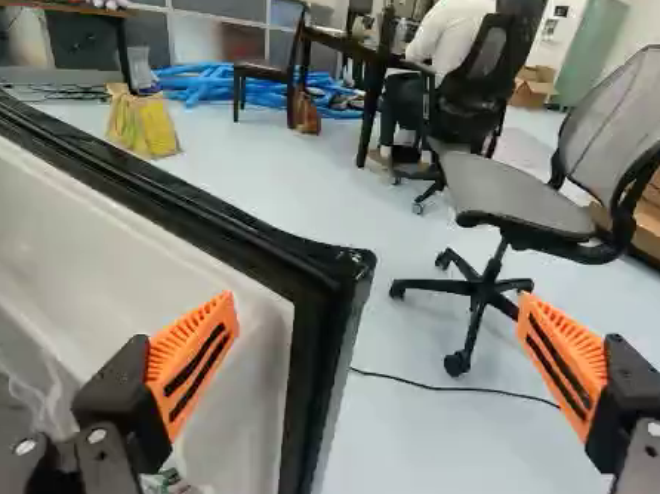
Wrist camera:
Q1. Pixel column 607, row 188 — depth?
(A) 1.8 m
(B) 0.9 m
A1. (B) 0.9 m

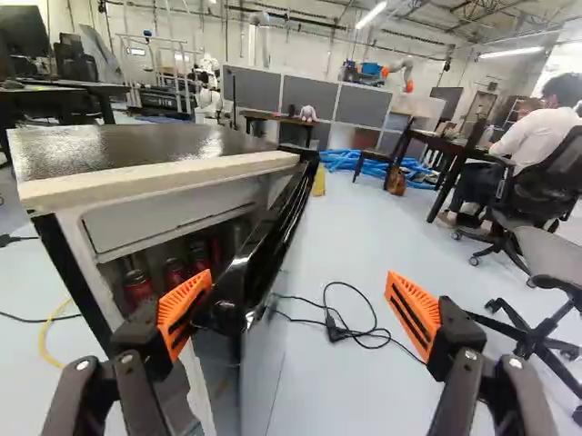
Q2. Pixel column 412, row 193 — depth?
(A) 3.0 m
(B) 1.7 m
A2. (A) 3.0 m

